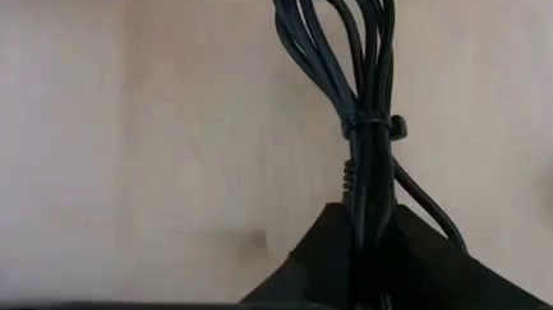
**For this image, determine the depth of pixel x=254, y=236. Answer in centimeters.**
15.3cm

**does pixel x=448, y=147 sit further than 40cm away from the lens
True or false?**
false

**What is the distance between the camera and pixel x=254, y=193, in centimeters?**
15.7cm

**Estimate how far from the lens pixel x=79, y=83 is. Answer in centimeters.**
16.8cm

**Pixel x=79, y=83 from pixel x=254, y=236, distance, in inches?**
3.5in

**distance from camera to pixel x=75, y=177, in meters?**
0.159m

